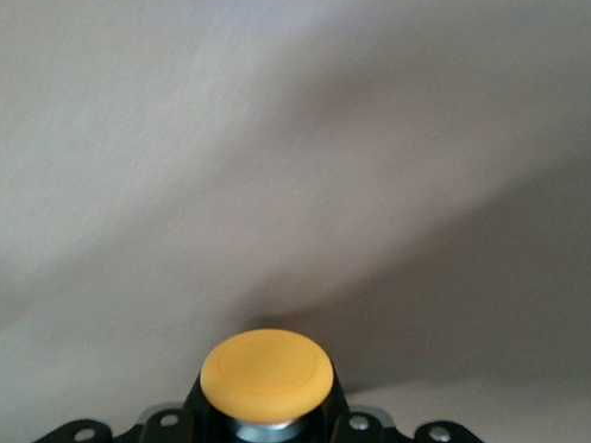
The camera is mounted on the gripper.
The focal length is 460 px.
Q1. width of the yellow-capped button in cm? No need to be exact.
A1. 4 cm

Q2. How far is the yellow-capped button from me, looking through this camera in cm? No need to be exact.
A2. 13 cm

